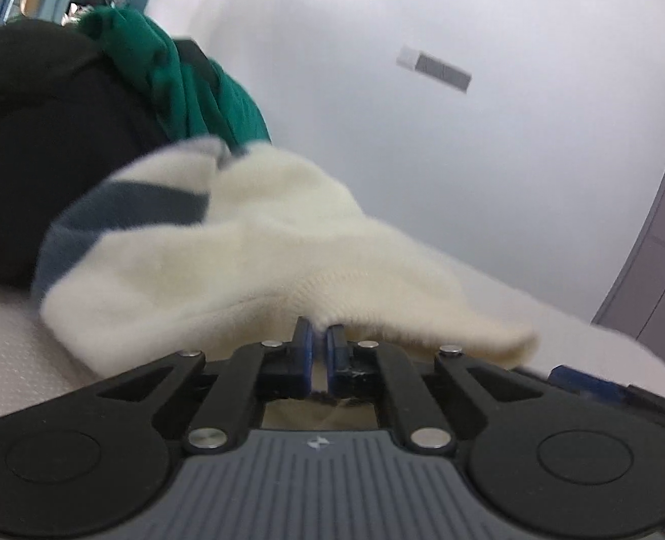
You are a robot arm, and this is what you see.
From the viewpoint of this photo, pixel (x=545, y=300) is 1711 millimetres away.
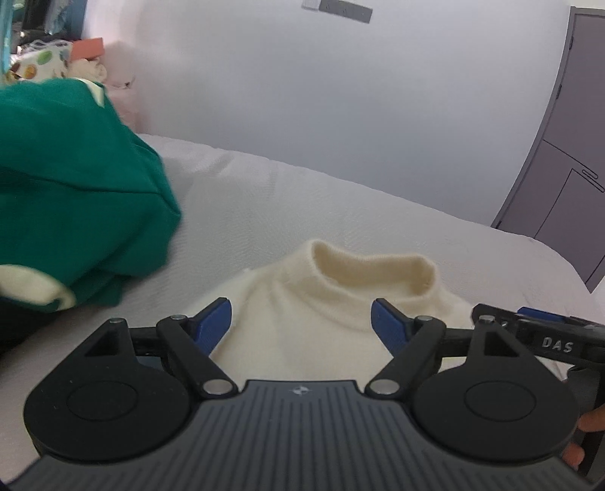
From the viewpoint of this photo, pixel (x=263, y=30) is 1047 millimetres away.
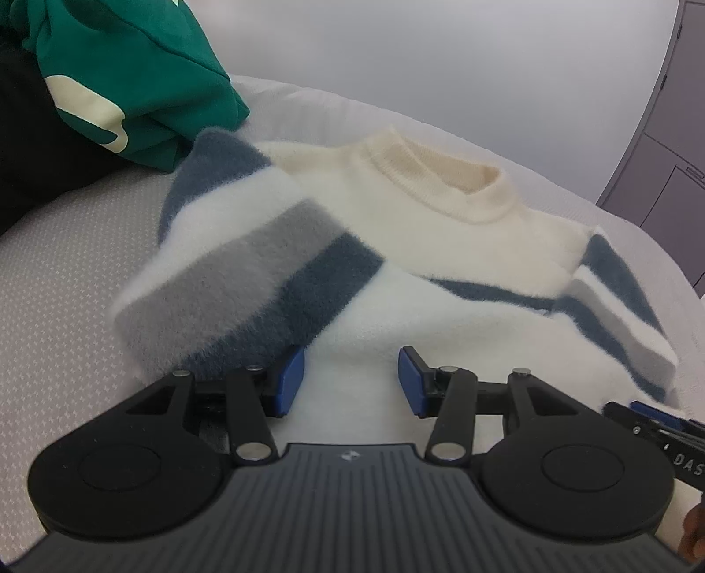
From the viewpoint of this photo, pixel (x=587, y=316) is 248 millimetres away.
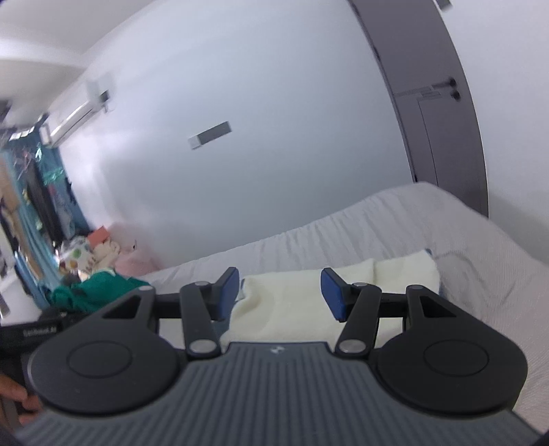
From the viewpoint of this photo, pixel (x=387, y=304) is 86 millimetres away.
